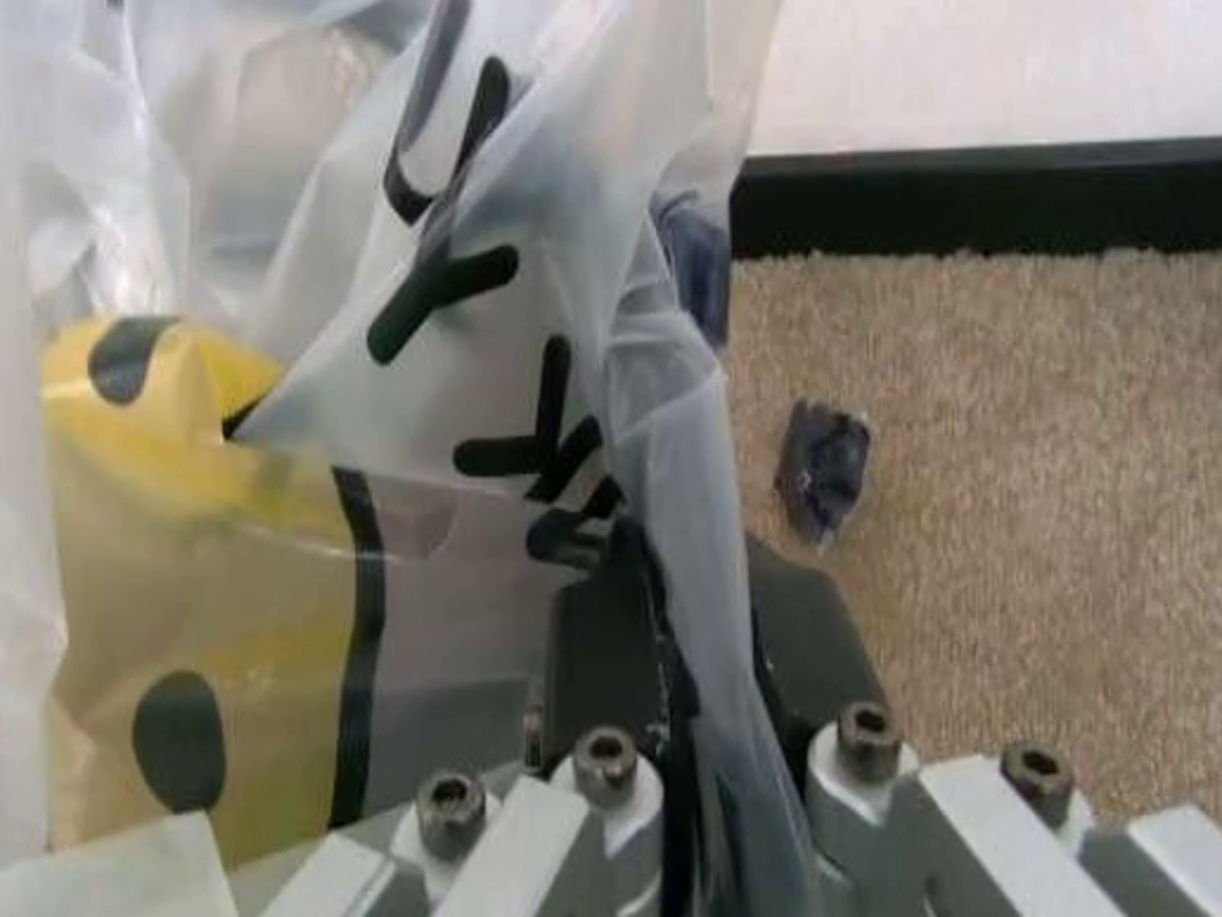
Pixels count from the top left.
**gripper aperture needed for the blue scrap at column 818, row 470 (millimetres)? Answer in JSON.**
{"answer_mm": 43}

**From the camera, how far is the blue scrap at column 818, row 470 (millimetres)? Answer in JSON.**
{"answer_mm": 388}

